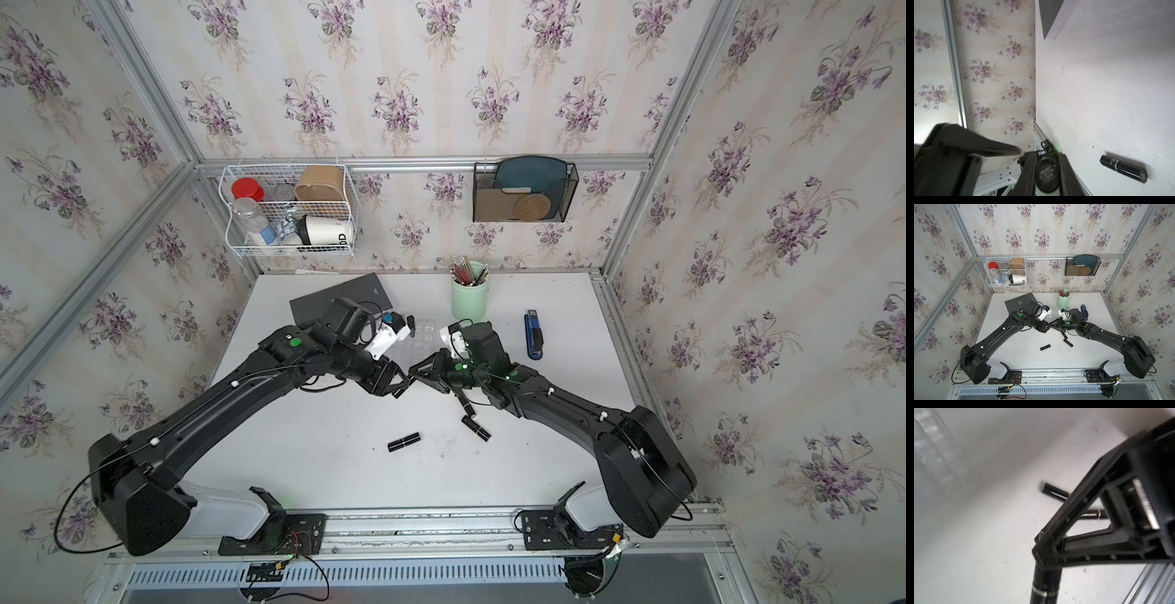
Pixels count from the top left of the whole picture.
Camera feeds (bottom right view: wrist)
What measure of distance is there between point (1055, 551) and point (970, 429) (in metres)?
0.28

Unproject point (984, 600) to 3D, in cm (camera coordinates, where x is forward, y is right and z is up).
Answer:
(25.7, -9.0, -13.7)

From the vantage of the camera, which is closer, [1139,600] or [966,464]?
[966,464]

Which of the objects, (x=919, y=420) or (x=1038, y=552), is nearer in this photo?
(x=1038, y=552)

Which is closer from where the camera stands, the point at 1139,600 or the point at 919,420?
the point at 919,420

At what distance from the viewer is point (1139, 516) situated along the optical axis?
3.32 inches

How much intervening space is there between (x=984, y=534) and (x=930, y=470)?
0.12 meters

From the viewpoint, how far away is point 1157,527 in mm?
78

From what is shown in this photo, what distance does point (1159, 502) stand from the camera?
0.246 ft

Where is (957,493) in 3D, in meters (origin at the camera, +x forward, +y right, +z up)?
(0.278, -0.133, 0.017)

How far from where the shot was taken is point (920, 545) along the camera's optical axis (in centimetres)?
25.3

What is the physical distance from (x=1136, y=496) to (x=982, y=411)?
12.31 inches

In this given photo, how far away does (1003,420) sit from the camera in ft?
1.05

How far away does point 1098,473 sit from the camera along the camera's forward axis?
8.4cm

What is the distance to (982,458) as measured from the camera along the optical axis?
0.30m

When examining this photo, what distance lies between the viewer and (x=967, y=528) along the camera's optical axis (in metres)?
0.27

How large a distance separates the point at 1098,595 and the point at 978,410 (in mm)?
378

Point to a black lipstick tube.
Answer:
(1043, 601)
